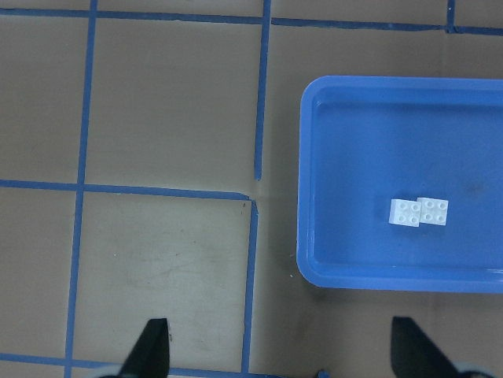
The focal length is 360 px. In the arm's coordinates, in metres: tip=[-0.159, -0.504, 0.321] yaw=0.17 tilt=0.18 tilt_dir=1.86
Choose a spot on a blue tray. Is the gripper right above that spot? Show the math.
Blue tray: at (383, 139)
Where the gripper would land: (270, 248)
Gap right in the picture ≈ 0.152 m
Gap up in the picture ≈ 0.142 m
Picture right, in the arm's axes = (cos(yaw), sin(yaw)) = (cos(0.17), sin(0.17)) = (0.986, 0.169)
Picture up, in the arm's axes = (-sin(yaw), cos(yaw)) = (-0.169, 0.986)
Move = gap right × picture right + gap up × picture up = 0.152 × (0.986, 0.169) + 0.142 × (-0.169, 0.986) = (0.126, 0.166) m
Target = tip + move = (-0.159, -0.504) + (0.126, 0.166) = (-0.033, -0.338) m
Distance to move = √(0.126² + 0.166²) = 0.208 m
Lined up (within 0.02 m)? 0.208 ≥ 0.02, so no
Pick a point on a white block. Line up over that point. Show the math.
White block: at (404, 212)
Where the gripper would land: (270, 248)
Gap right in the picture ≈ 0.171 m
Gap up in the picture ≈ 0.046 m
Picture right, in the arm's axes = (cos(yaw), sin(yaw)) = (cos(0.17), sin(0.17)) = (0.986, 0.169)
Picture up, in the arm's axes = (-sin(yaw), cos(yaw)) = (-0.169, 0.986)
Move = gap right × picture right + gap up × picture up = 0.171 × (0.986, 0.169) + 0.046 × (-0.169, 0.986) = (0.161, 0.074) m
Target = tip + move = (-0.159, -0.504) + (0.161, 0.074) = (0.002, -0.430) m
Distance to move = √(0.161² + 0.074²) = 0.177 m
Already lined up (within 0.02 m)? 0.177 ≥ 0.02, so no
